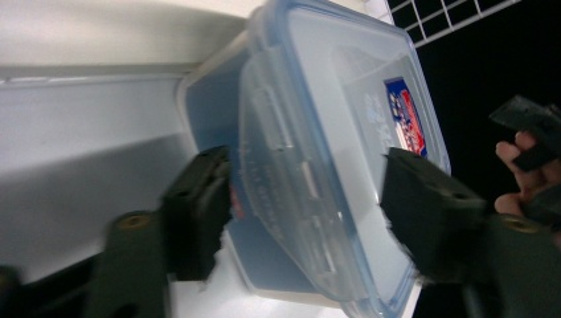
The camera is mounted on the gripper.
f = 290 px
Is the container located at (344, 100) further back in the scene than the spot at pixel (387, 65)?
[a] Yes
[b] No
Answer: b
Compute the depth of the spot at pixel (320, 114) in camera coordinates.
[a] 25.5 cm
[b] 14.8 cm
[c] 8.6 cm
[d] 5.0 cm
Answer: c
For this image, determine the depth of the spot at pixel (282, 48).
[a] 7.8 cm
[b] 11.5 cm
Answer: a
How much farther off is the spot at pixel (401, 53) than the spot at pixel (361, 264)?
[a] 5.3 cm
[b] 21.8 cm
[c] 10.8 cm
[d] 44.2 cm
Answer: c
I'd like the distance from the camera to the spot at pixel (119, 137).
[a] 5.1 cm
[b] 11.1 cm
Answer: b
